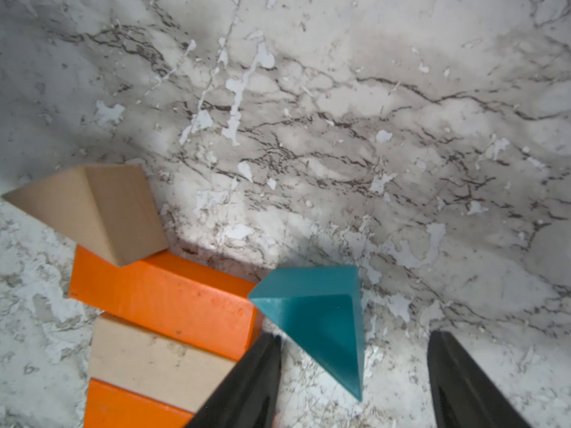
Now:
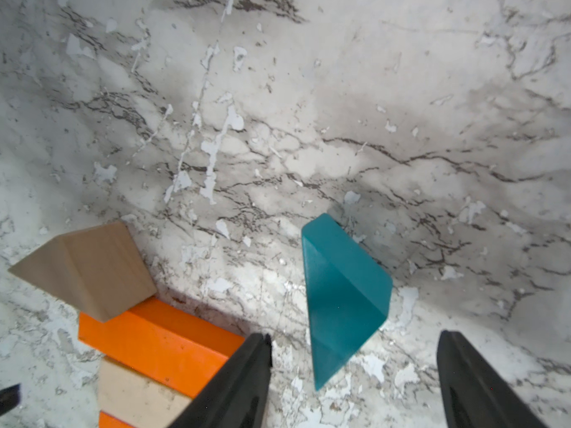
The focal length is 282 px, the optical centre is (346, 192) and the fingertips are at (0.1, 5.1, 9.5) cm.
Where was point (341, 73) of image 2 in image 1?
[377, 14]
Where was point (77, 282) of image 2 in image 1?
[94, 219]
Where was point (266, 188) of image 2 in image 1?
[295, 128]
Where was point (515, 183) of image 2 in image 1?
[536, 121]
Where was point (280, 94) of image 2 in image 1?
[315, 33]
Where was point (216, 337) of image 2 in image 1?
[235, 285]
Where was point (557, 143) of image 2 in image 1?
out of view
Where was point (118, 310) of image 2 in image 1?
[133, 258]
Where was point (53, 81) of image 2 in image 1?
[51, 10]
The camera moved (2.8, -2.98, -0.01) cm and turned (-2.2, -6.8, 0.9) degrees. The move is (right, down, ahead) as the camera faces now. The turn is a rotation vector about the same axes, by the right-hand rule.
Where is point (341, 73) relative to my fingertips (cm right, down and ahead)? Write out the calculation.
In image 1: (377, 14)
Lens distortion: small
With the camera's turn undone = (377, 14) rotated by (2.2, 6.8, -0.9) degrees = (410, -6)
Parallax in y = -6 − 73 = -79 px
Pixels from centre = -6 − 192 = -198 px
Depth = (focal length × move down − pixels from centre × move ahead) / parallax = (282 × (-2.98) − (-198) × (-0.01)) / (-79) = (-840.36 − 1.98) / (-79) = -842.34 / (-79) = 10.7 cm
Right of the camera ≈ -0.2 cm
Down from the camera ≈ -4.2 cm
From the fingertips = (right, down, depth) − fingertips = (-0.2, -4.2, 10.7) − (0.1, 5.1, 9.5) = (-0.3, -9.3, 1.2) cm
Between the fingers? no
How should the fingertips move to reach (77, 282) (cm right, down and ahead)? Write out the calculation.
In image 1: (94, 219)
Lens distortion: small
With the camera's turn undone = (94, 219) rotated by (2.2, 6.8, -0.9) degrees = (150, 210)
Parallax in x = 150 − 77 = 73 px
Pixels from centre = 150 − 346 = -196 px
Depth = (focal length × move right − pixels from centre × move ahead) / parallax = (282 × 2.8 − (-196) × (-0.01)) / 73 = (789.6 − 1.96) / 73 = 787.64 / 73 = 10.8 cm
Right of the camera ≈ -10.4 cm
Down from the camera ≈ 3.3 cm
From the fingertips = (right, down, depth) − fingertips = (-10.4, 3.3, 10.8) − (0.1, 5.1, 9.5) = (-10.5, -1.8, 1.3) cm
Between the fingers? no
